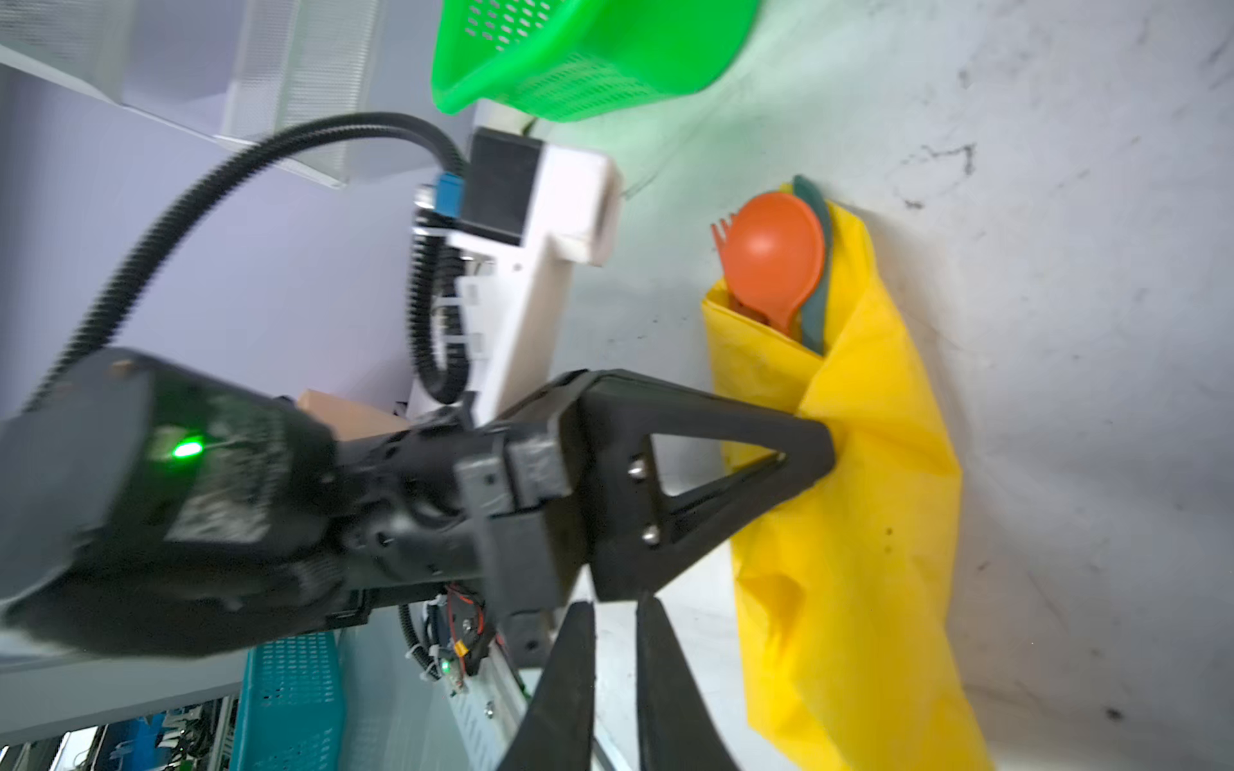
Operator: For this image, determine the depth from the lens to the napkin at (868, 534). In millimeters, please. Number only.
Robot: 122
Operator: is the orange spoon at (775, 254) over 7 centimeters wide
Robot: No.
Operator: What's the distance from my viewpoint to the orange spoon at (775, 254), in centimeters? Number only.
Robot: 16.5
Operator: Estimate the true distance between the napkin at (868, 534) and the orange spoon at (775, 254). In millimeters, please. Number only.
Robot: 95
